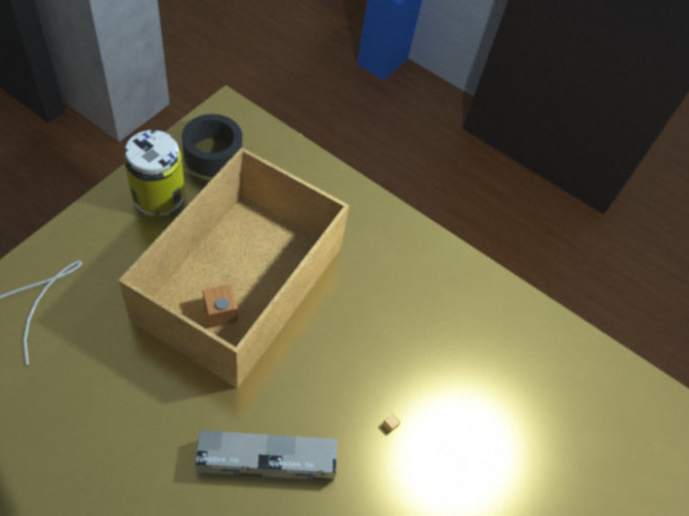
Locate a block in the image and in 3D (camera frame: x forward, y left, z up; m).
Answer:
(215, 312), at (1.108, 0.191, -0.082)

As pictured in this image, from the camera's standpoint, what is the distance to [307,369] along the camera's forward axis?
1127 millimetres

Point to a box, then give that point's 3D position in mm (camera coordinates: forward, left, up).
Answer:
[267,456], at (1011, 105, -268)

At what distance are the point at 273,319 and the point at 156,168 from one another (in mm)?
298

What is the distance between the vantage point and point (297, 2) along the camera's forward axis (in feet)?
9.08

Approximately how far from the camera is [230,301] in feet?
3.68

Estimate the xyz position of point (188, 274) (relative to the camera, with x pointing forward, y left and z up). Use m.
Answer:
(1.188, 0.250, -0.027)

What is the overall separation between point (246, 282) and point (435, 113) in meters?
1.51

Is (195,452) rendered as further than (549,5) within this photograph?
No

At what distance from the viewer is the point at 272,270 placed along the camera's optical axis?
121.0 cm

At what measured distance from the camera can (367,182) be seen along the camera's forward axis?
1.33m

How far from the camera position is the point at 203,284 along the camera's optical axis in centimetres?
118.2

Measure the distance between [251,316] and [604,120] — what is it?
1.40m

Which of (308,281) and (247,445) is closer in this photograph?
(247,445)

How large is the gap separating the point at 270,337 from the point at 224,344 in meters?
0.13

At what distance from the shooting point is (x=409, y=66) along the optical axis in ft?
8.69

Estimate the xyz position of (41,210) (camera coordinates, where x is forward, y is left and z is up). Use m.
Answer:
(2.149, 0.879, 0.138)

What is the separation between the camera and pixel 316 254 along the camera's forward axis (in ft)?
3.67
